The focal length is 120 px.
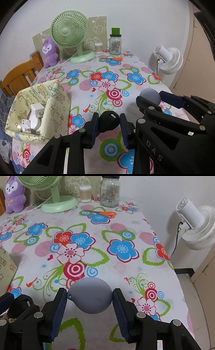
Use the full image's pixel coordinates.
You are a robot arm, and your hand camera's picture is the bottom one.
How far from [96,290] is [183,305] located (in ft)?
0.686

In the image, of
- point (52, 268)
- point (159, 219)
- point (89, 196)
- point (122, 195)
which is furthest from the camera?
point (159, 219)

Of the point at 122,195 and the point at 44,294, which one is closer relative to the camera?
the point at 44,294

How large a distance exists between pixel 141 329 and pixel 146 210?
2.317 ft

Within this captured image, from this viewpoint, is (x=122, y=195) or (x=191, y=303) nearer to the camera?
(x=122, y=195)

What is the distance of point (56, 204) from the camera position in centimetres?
44.9

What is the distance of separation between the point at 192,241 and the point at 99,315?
1.967ft

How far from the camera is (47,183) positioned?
32.8cm

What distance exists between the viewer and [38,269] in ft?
0.815

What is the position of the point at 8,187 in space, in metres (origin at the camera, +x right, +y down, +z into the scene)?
(-0.468, -0.376, 0.372)

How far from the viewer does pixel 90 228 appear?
364 mm

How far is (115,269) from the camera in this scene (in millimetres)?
266

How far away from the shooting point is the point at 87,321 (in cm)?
18.9

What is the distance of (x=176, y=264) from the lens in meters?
1.086

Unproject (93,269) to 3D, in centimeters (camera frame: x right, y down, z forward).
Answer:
(-3.0, 1.3, 26.2)

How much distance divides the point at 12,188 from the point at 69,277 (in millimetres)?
548

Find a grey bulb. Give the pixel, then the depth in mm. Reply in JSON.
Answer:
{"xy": [90, 295], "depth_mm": 116}

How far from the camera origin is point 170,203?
61.7 centimetres
